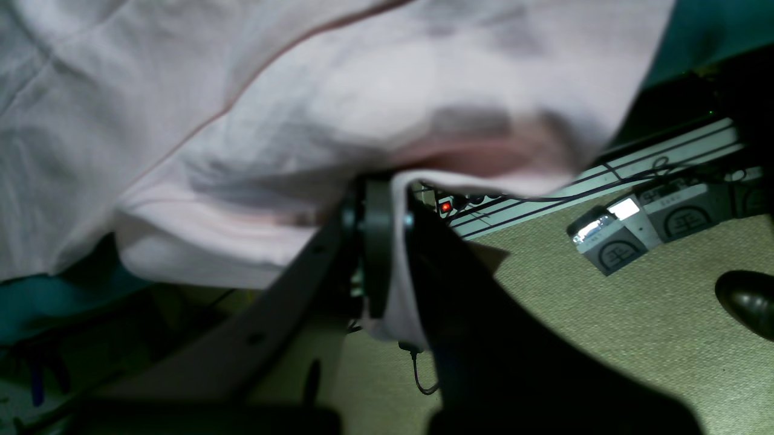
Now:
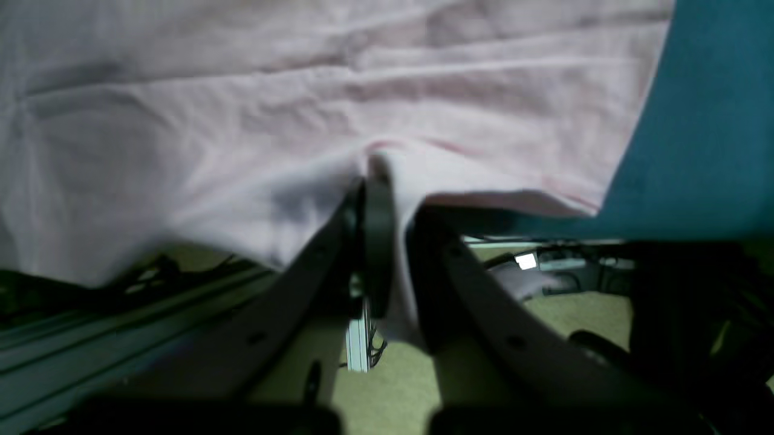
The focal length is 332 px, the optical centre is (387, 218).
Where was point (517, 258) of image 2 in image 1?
[612, 209]
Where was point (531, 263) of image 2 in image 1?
[632, 209]
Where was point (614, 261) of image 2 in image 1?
[742, 173]
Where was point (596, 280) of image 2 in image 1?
[728, 203]
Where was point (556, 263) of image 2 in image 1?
[667, 199]
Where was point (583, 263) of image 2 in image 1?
[704, 188]
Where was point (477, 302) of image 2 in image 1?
on the gripper
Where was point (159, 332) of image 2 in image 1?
hidden
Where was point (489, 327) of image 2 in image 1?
on the gripper
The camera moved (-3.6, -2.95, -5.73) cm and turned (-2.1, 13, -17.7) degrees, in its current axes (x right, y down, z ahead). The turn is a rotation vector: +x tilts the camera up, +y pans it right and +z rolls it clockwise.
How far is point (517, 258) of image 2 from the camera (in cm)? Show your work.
Same point in image 1: (612, 209)
Lens distortion: small
Without the rotation = (612, 209) rotated by (2.1, -13, 17.7) degrees = (511, 249)
Shift in y = 249 - 258 = -9 px, too small to triangulate
Depth by eye ≈ 81.0 cm
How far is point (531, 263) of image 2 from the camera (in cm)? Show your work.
Same point in image 1: (632, 209)
Lens distortion: small
Without the rotation = (632, 209) rotated by (2.1, -13, 17.7) degrees = (526, 254)
Shift in y = 254 - 263 = -9 px, too small to triangulate
Depth by eye ≈ 80.4 cm
